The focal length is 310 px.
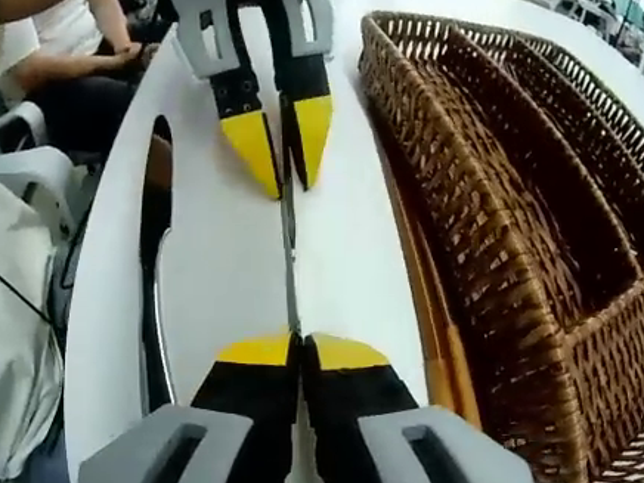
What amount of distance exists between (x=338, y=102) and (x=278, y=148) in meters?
0.065

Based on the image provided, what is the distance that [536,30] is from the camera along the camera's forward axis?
1.297 ft

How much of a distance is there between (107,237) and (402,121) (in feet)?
0.599

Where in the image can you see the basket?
[575,241]

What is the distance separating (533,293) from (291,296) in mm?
99

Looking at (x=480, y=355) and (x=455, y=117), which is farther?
(x=455, y=117)

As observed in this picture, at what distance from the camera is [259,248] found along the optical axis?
0.149 metres

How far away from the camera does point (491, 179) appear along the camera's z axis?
0.171 meters

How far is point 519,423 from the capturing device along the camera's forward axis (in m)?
0.085

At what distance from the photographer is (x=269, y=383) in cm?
7.7

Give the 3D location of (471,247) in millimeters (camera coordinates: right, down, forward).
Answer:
(63, 4, 121)

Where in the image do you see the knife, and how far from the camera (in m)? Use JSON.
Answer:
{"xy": [155, 269], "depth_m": 0.139}

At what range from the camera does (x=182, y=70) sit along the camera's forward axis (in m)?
0.234

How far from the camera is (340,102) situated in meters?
0.212

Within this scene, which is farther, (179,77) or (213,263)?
(179,77)

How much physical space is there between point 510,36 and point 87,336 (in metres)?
0.404

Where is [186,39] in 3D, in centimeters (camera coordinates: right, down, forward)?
(-6.2, -9.3, 11.3)

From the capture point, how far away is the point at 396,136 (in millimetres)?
182

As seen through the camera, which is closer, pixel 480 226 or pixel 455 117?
pixel 480 226
